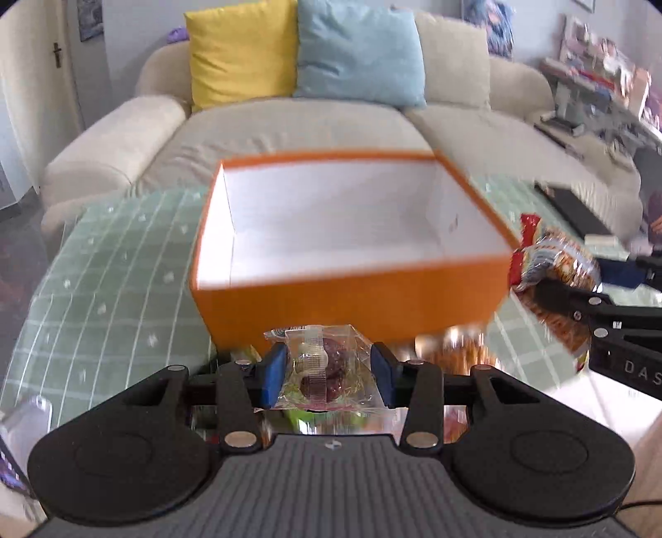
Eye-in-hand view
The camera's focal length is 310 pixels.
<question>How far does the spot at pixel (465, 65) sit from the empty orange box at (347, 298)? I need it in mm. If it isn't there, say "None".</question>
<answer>Around 1190 mm</answer>
